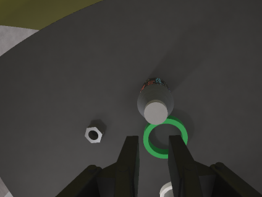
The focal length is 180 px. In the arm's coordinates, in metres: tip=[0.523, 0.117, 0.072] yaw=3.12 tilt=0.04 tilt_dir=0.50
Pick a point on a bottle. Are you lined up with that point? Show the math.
Bottle: pixel (155, 106)
Going straight down, the gripper lands at: (153, 108)
Gap right in the image ≈ 0.001 m
Gap up in the image ≈ 0.002 m
Image right, in the arm's axes = (cos(yaw), sin(yaw)) = (cos(3.12), sin(3.12)) = (-1.000, 0.022)
Image up, in the arm's axes = (-sin(yaw), cos(yaw)) = (-0.022, -1.000)
Move = gap right × image right + gap up × image up = 0.001 × (-1.000, 0.022) + 0.002 × (-0.022, -1.000) = (-0.001, -0.002) m
Goal = tip + move = (0.523, 0.117) + (-0.001, -0.002) = (0.522, 0.115) m
Distance to move = √((-0.001)² + (-0.002)²) = 0.002 m
Lined up (within 0.02 m)? 0.002 < 0.02, so yes
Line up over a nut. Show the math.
Nut: pixel (93, 137)
Going straight down, the gripper lands at: (153, 108)
Gap right in the image ≈ -0.144 m
Gap up in the image ≈ -0.114 m
Image right, in the arm's axes = (cos(yaw), sin(yaw)) = (cos(3.12), sin(3.12)) = (-1.000, 0.022)
Image up, in the arm's axes = (-sin(yaw), cos(yaw)) = (-0.022, -1.000)
Move = gap right × image right + gap up × image up = -0.144 × (-1.000, 0.022) + (-0.114) × (-0.022, -1.000) = (0.147, 0.111) m
Goal = tip + move = (0.523, 0.117) + (0.147, 0.111) = (0.670, 0.228) m
Distance to move = √(0.147² + 0.111²) = 0.184 m
Already lined up (within 0.02 m)? 0.184 ≥ 0.02, so no
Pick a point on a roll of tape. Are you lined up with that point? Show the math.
Roll of tape: pixel (158, 150)
Going straight down, the gripper lands at: (153, 108)
Gap right in the image ≈ 0.010 m
Gap up in the image ≈ -0.145 m
Image right, in the arm's axes = (cos(yaw), sin(yaw)) = (cos(3.12), sin(3.12)) = (-1.000, 0.022)
Image up, in the arm's axes = (-sin(yaw), cos(yaw)) = (-0.022, -1.000)
Move = gap right × image right + gap up × image up = 0.010 × (-1.000, 0.022) + (-0.145) × (-0.022, -1.000) = (-0.007, 0.145) m
Goal = tip + move = (0.523, 0.117) + (-0.007, 0.145) = (0.516, 0.262) m
Distance to move = √((-0.007)² + 0.145²) = 0.145 m
Lined up (within 0.02 m)? 0.145 ≥ 0.02, so no
